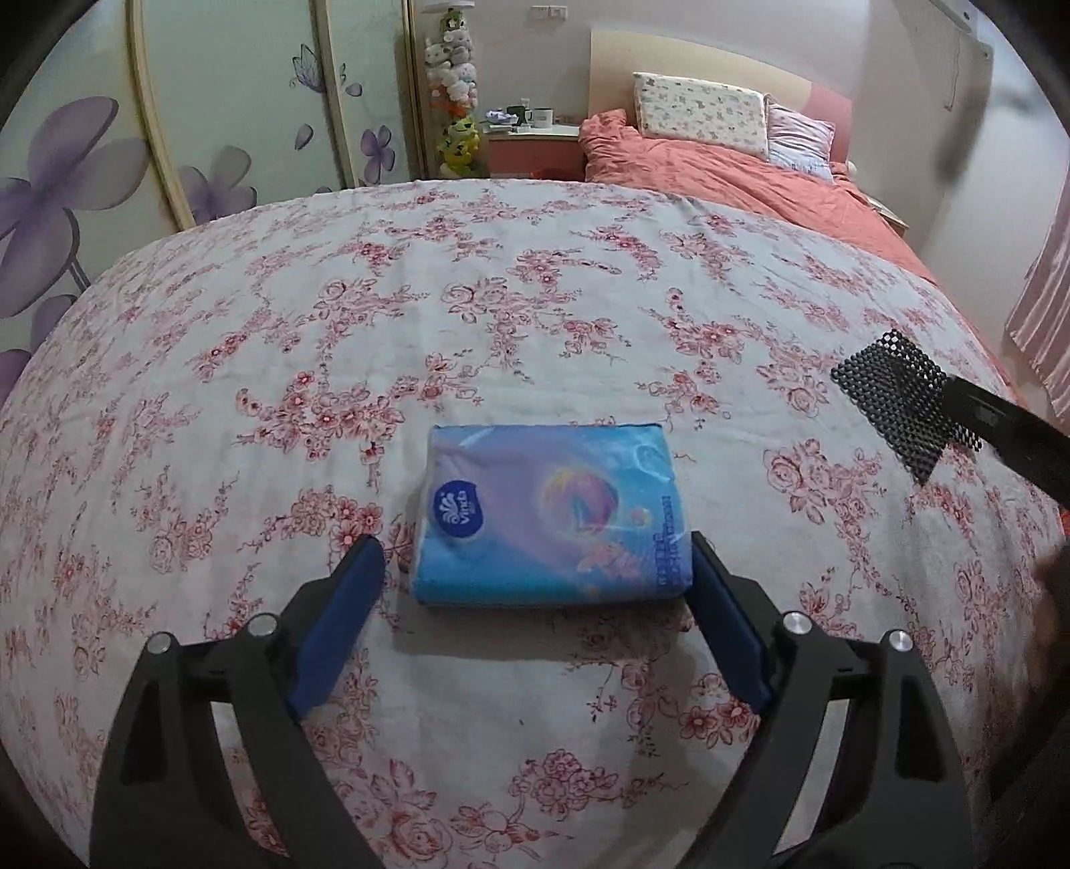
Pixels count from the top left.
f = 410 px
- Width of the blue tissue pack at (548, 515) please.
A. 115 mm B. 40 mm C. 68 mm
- C
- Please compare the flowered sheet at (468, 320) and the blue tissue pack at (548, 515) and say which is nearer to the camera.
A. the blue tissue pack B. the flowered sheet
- A
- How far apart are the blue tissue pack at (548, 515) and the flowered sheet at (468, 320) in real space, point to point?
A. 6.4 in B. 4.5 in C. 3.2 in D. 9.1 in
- B
